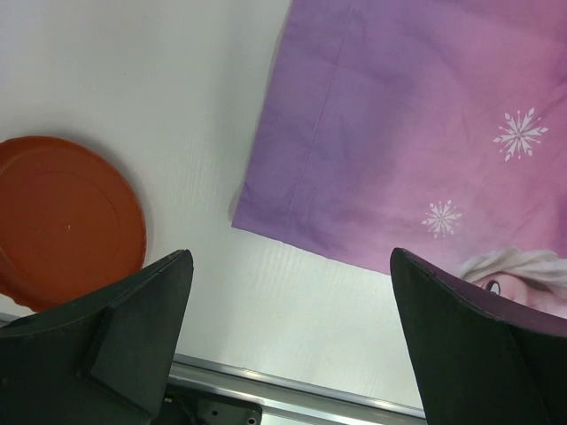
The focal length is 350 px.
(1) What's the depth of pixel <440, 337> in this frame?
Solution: Around 98mm.
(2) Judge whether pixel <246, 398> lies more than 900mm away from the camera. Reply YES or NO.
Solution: NO.
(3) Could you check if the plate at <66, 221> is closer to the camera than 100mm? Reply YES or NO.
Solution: NO.
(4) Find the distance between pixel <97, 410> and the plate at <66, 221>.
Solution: Around 303mm.
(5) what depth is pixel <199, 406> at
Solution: Around 369mm.
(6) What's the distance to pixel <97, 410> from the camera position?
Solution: Around 79mm.
